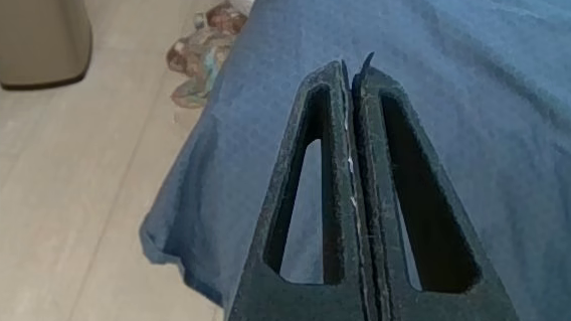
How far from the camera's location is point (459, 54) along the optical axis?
16.83 inches

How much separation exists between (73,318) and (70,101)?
18.63 inches

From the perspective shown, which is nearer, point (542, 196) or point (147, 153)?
point (542, 196)

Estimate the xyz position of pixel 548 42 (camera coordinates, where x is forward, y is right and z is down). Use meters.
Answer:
(0.430, 0.176, -0.079)

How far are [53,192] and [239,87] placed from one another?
830mm

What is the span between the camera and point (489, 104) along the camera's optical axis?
16.35 inches

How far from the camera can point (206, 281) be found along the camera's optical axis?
1.759 ft

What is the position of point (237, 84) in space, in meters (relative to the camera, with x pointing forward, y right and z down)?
(0.462, -0.034, -0.054)

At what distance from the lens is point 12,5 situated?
1178 millimetres

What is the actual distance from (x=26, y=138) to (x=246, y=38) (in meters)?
0.91

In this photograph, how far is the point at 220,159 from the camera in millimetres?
457

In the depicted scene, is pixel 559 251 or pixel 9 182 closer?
pixel 559 251

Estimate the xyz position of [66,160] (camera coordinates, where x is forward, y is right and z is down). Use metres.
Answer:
(1.231, -0.408, -0.001)

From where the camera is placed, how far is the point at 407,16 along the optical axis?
445 millimetres

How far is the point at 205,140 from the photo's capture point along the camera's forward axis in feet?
1.50

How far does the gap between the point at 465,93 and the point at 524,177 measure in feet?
0.21

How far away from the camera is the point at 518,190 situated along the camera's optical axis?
1.364 ft

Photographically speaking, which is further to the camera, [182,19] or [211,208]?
[182,19]

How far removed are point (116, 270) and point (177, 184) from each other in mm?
652

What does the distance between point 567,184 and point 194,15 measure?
118.3 cm

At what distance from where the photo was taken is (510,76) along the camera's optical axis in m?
0.42
